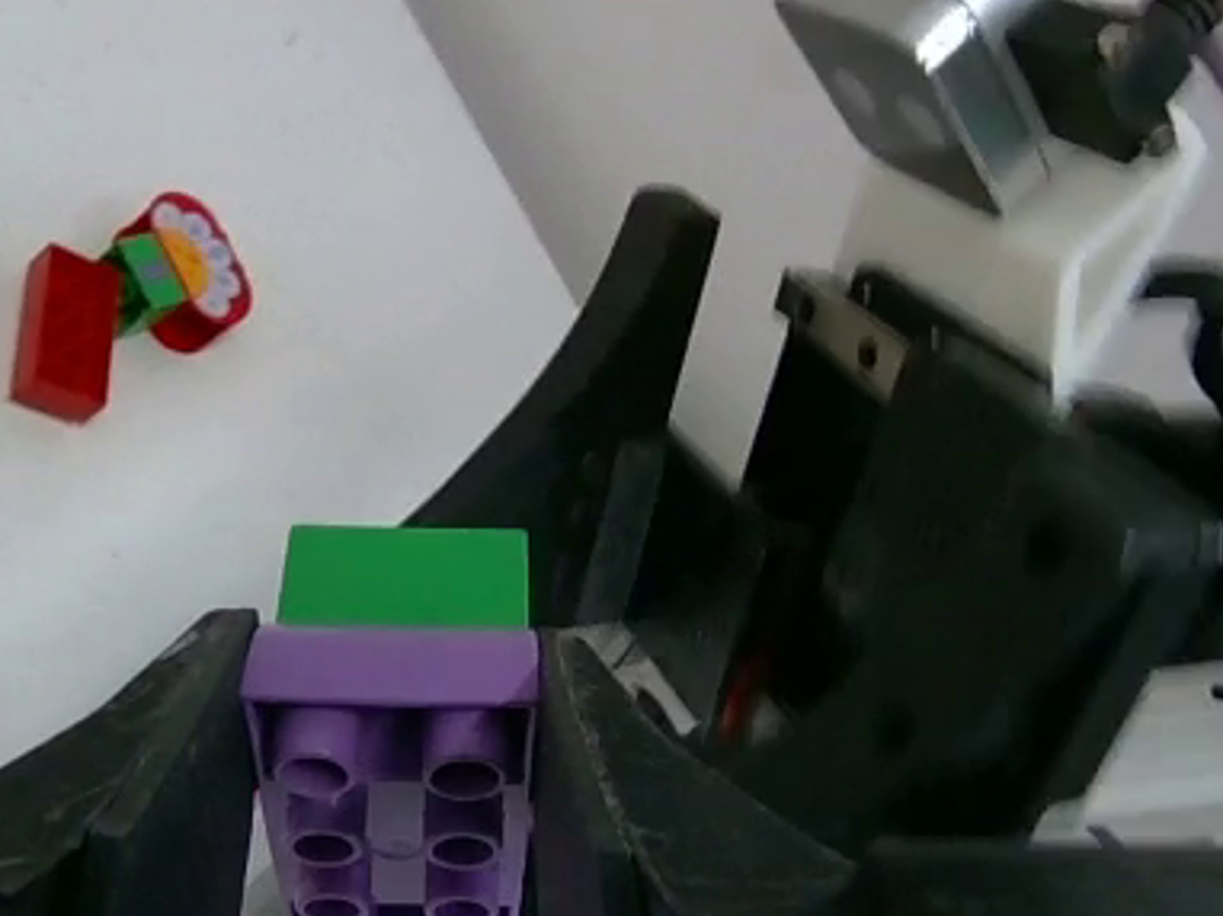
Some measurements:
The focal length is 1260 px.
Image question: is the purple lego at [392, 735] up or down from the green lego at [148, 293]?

Down.

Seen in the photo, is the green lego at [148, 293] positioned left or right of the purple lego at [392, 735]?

Left.

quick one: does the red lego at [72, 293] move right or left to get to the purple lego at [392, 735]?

Right.

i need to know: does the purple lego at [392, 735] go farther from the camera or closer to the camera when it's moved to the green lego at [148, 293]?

Farther.

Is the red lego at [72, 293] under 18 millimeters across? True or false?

False.

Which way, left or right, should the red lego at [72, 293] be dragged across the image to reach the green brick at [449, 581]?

Right.

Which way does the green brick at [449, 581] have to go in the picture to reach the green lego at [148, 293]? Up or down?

Up.

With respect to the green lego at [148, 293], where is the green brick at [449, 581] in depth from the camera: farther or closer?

Closer.

